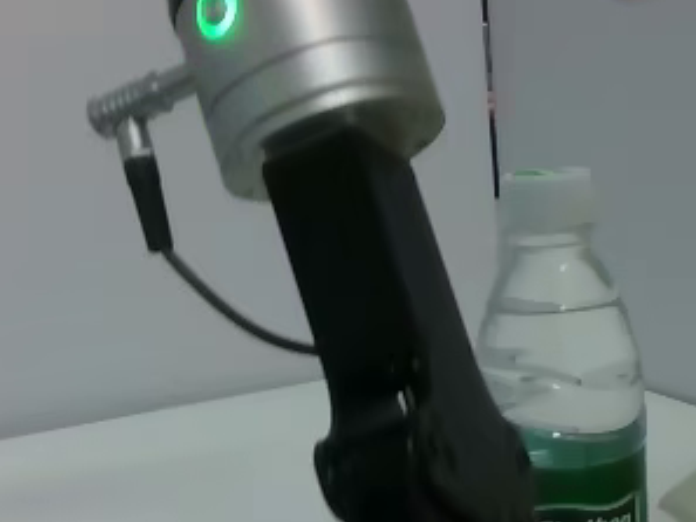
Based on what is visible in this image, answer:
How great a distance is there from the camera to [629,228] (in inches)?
33.85

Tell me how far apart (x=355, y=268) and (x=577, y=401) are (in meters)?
0.148

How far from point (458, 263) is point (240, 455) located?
0.256 m

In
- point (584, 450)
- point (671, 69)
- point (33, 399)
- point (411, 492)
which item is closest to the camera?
point (411, 492)

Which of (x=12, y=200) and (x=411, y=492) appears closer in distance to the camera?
(x=411, y=492)

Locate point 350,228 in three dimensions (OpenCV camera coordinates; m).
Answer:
(0.001, -0.008, 0.343)

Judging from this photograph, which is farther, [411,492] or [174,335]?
[174,335]

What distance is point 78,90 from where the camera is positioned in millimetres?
884

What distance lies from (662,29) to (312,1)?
49.4 centimetres

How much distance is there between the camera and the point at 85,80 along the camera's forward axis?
88.5 centimetres

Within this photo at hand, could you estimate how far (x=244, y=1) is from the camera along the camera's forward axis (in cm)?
35.6

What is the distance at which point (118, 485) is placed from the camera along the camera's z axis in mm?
766

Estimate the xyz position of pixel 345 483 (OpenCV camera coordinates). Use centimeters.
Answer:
(-0.1, 5.2, 32.7)

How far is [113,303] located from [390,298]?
1.949 ft

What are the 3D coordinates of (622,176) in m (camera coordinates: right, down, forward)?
(0.166, -0.051, 0.858)

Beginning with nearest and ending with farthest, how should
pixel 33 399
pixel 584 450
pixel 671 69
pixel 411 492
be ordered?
pixel 411 492 < pixel 584 450 < pixel 671 69 < pixel 33 399

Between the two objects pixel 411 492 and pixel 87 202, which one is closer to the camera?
pixel 411 492

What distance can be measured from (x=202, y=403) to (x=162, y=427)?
0.056 meters

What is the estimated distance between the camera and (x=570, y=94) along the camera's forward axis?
896 mm

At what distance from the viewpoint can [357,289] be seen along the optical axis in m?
0.341

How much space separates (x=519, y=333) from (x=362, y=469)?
6.16 inches

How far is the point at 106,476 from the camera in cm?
78.3

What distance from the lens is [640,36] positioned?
822 mm
